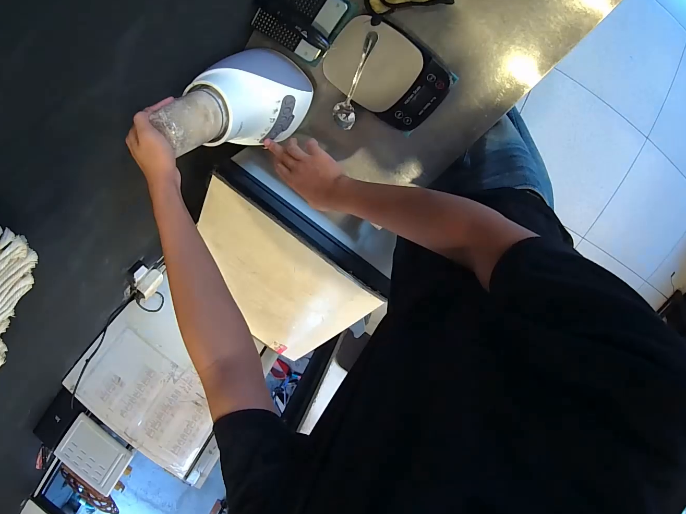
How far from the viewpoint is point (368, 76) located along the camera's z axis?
0.462 m

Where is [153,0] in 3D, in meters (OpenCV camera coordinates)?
(-0.226, -0.306, 0.239)

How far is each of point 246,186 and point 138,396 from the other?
28.58 inches

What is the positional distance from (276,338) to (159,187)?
2.551 feet

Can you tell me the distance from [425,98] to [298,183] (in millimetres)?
257

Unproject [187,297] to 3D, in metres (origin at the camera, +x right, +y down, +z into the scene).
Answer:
(-0.175, 0.047, 0.332)

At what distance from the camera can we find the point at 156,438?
73.2cm

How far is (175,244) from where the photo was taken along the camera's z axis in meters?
0.343

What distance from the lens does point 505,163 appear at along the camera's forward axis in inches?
19.00

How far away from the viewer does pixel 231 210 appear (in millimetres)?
704

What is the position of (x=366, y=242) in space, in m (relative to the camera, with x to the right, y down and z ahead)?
(0.056, -0.034, 0.769)

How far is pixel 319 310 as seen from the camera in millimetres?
842

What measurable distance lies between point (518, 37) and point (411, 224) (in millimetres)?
363

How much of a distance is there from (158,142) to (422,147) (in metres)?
0.434

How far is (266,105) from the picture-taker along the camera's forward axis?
0.480m

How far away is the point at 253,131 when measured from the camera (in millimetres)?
516

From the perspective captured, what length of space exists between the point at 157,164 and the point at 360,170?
392 millimetres

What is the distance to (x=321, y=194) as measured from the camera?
0.500 meters
